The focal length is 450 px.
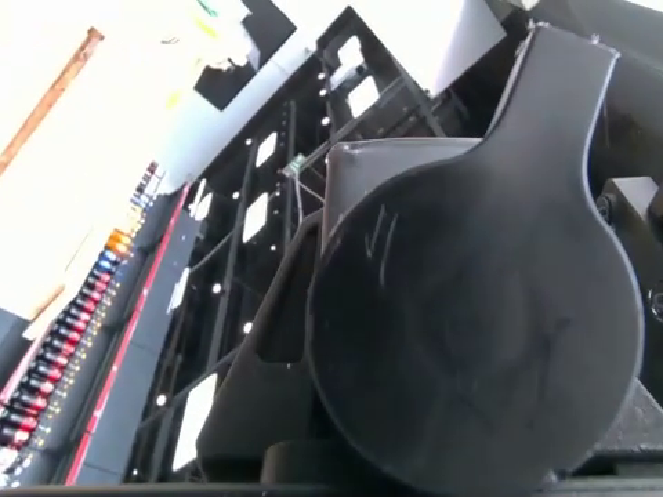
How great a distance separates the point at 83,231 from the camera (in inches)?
33.67

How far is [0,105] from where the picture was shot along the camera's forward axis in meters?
0.623

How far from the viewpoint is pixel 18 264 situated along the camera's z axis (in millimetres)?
789

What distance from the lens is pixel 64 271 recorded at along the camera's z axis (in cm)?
78.4

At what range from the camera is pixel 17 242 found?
29.69 inches
